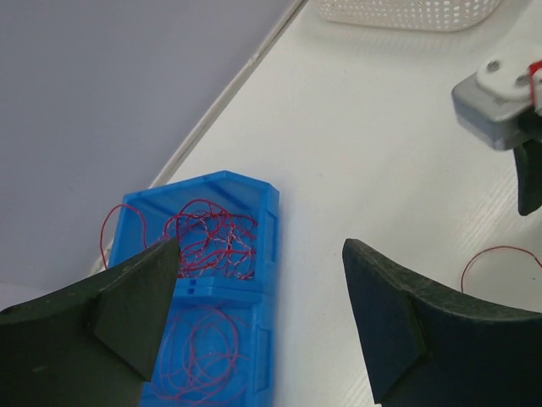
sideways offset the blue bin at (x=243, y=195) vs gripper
left by 3.7 cm
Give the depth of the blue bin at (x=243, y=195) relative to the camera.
48.2 cm
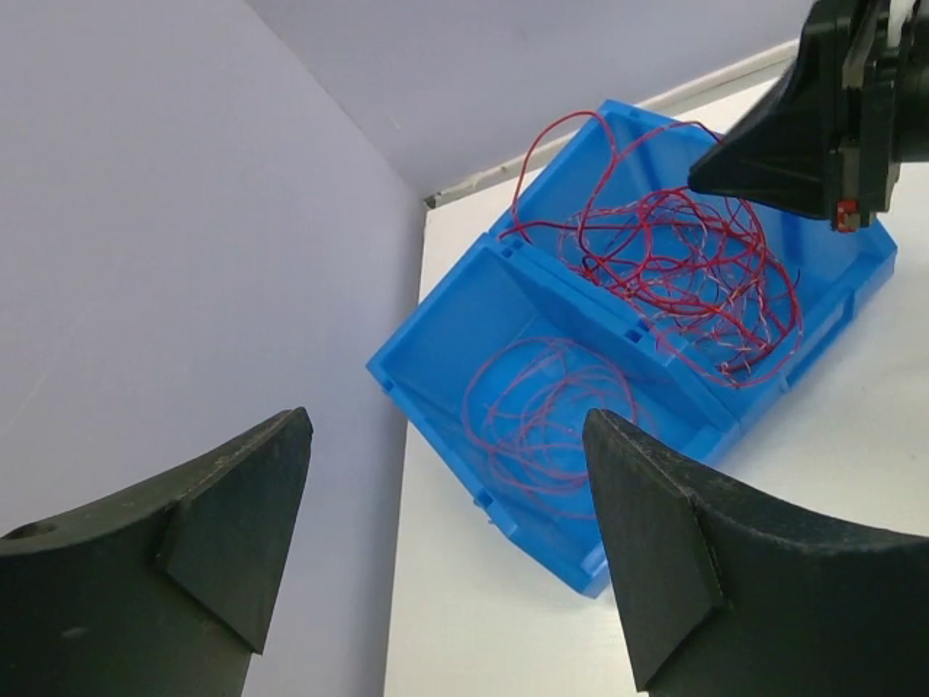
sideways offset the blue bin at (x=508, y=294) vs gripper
right by 4.2 cm
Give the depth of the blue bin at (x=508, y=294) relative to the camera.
50.4 cm
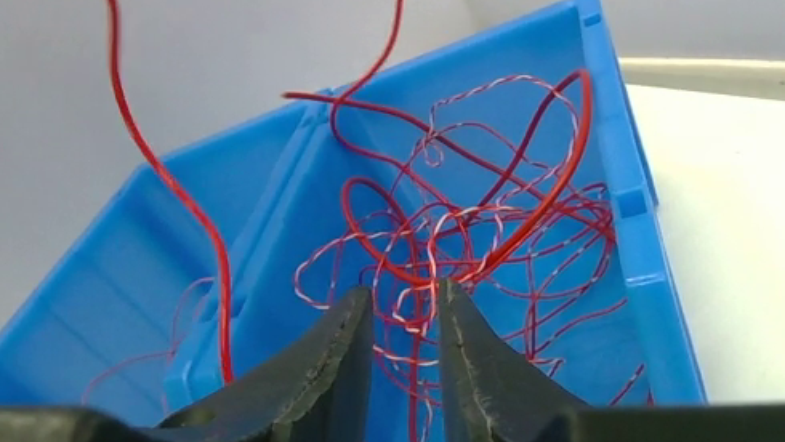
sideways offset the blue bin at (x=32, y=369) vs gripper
left by 18.5 cm
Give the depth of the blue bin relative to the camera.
30.4 cm
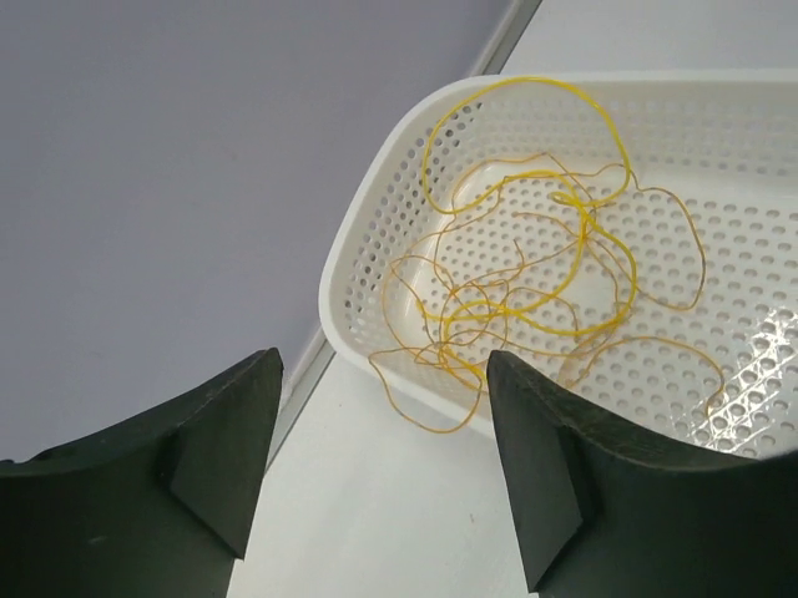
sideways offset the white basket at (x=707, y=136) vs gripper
right by 20.0 cm
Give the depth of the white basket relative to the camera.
30.7 cm
